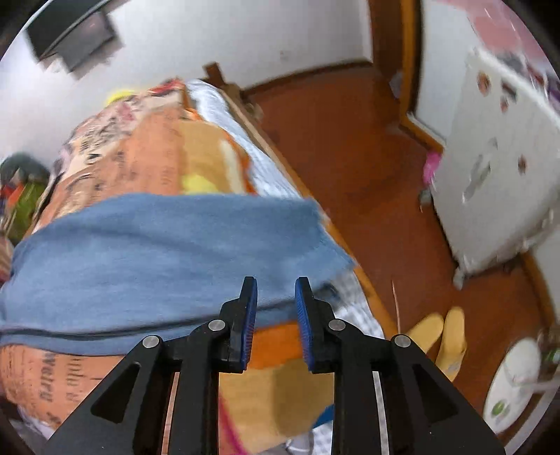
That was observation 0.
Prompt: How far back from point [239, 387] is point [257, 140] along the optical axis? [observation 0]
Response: 0.354 m

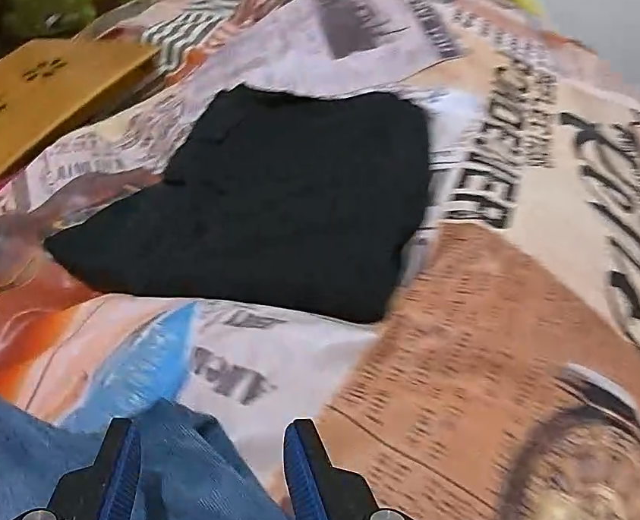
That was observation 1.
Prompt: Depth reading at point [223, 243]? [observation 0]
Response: 0.188 m

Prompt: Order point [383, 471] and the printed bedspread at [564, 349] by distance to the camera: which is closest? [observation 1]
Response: point [383, 471]

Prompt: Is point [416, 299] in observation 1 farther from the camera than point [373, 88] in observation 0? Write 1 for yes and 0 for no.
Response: 0

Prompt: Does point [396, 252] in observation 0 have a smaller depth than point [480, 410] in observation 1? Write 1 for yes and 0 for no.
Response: 0

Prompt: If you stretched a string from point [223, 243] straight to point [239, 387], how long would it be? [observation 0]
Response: 0.121 m

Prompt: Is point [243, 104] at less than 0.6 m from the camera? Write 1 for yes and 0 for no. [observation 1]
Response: 1

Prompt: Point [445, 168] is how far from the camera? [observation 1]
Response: 0.336 m

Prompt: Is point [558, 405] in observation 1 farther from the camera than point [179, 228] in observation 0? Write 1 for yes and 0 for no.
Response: 1

